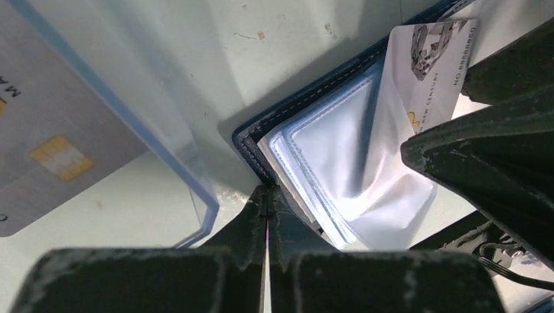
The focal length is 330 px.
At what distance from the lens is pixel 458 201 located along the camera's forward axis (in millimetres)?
229

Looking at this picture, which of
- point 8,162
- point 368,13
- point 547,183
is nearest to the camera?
point 8,162

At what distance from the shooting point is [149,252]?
0.111 ft

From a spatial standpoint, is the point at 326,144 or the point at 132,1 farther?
the point at 326,144

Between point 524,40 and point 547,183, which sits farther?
point 524,40

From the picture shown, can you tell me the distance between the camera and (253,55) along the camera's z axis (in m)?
0.11

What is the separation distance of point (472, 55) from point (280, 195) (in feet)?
0.34

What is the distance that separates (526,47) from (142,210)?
16.1cm

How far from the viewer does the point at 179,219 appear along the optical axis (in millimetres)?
143

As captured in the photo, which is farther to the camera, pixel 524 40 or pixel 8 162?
pixel 524 40

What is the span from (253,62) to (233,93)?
0.01 meters

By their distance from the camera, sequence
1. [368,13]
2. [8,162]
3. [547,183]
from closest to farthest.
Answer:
[8,162] < [547,183] < [368,13]

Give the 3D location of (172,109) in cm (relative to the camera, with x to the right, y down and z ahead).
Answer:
(-3.6, -1.6, 11.2)

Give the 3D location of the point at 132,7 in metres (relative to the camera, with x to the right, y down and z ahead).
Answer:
(-0.041, -0.042, 0.090)

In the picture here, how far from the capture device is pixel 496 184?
10.6 cm

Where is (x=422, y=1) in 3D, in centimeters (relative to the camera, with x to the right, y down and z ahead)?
(5.6, -6.0, 12.5)

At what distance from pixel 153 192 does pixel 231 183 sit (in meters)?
0.03

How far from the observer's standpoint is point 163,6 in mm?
93

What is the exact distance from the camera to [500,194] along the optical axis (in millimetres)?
107

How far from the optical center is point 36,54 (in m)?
0.06

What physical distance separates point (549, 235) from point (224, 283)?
109 millimetres

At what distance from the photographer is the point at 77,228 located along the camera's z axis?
0.12 metres

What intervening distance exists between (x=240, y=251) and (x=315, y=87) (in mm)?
74
